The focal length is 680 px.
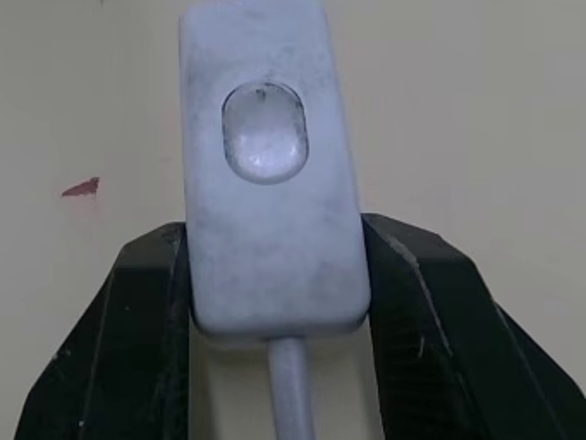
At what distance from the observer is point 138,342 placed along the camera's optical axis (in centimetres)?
6.9

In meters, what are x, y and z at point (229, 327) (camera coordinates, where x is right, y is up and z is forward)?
(-0.008, -0.013, 0.085)

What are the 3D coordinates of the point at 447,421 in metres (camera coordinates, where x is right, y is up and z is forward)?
(0.015, -0.020, 0.069)

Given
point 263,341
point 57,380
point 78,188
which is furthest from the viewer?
point 78,188

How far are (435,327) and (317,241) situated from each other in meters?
0.021

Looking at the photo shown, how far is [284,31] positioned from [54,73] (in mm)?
56

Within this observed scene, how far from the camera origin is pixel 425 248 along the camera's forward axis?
0.084 metres

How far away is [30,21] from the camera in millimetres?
134

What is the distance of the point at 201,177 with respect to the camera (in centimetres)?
8.9

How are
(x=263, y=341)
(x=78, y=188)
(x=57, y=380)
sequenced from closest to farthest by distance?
1. (x=57, y=380)
2. (x=263, y=341)
3. (x=78, y=188)

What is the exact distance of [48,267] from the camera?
0.112 meters

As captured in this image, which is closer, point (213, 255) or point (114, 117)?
point (213, 255)

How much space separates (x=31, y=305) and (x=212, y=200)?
0.135ft

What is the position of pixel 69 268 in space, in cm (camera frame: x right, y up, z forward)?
(-3.8, -0.8, 11.2)

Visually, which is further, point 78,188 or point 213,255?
point 78,188

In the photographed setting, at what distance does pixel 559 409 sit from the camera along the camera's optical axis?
0.068 metres

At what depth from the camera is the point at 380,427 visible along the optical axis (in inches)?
4.24

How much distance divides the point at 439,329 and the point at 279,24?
0.164 feet

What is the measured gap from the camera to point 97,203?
4.67 inches

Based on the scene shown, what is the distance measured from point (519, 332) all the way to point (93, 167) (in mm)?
80

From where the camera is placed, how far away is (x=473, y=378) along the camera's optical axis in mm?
68

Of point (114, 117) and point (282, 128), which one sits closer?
point (282, 128)

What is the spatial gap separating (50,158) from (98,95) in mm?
17
